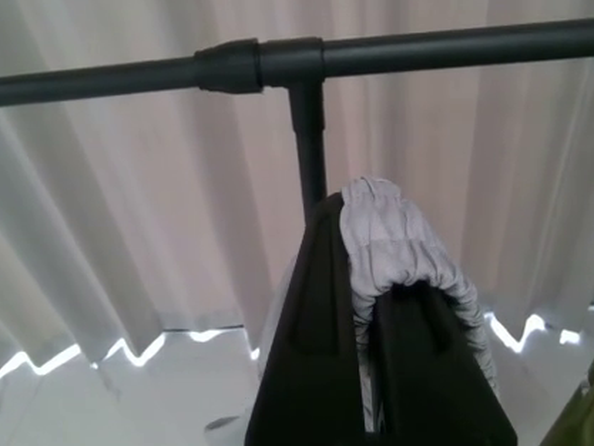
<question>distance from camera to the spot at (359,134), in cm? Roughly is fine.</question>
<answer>107 centimetres</answer>
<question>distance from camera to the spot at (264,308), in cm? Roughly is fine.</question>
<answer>142 centimetres</answer>
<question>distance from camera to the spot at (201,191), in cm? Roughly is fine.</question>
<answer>114 centimetres</answer>
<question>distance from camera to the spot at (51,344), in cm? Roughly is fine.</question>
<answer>145 centimetres</answer>
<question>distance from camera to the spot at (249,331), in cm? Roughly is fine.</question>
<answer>144 centimetres</answer>
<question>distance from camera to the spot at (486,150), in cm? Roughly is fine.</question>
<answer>109 centimetres</answer>
